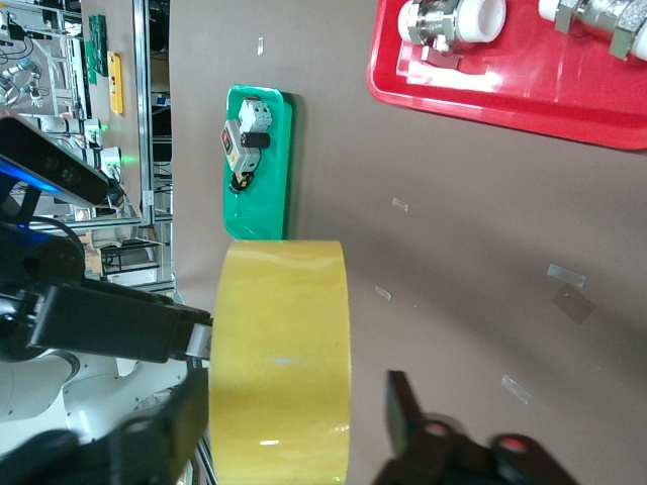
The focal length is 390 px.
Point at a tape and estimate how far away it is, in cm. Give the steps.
Position in the image: (279, 384)
Edges: (210, 363), (350, 363)
Apparent span = 350 − 210 = 140 px
Actual span ≈ 5.2 cm
Distance from the camera = focal length × actual span / apparent span = 390 × 5.2 / 140 = 14.5 cm
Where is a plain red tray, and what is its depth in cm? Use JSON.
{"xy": [544, 81], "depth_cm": 33.6}
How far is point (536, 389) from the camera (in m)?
0.377
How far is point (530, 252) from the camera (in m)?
0.368
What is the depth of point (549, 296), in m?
0.357
